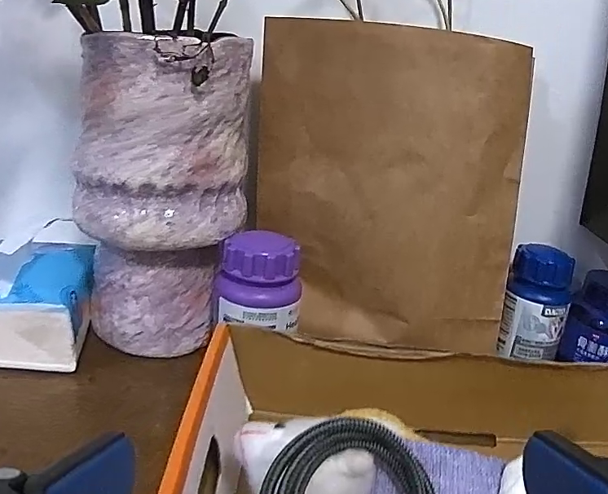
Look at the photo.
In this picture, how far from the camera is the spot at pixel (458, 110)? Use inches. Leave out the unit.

16.2

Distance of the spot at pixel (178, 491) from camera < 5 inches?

Nope.

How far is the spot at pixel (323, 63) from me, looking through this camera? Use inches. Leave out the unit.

16.6

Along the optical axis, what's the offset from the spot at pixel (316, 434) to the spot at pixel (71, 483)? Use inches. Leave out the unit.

-4.9

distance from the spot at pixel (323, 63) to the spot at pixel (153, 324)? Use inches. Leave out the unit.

8.9

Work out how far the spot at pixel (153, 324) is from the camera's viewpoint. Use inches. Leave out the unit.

17.2

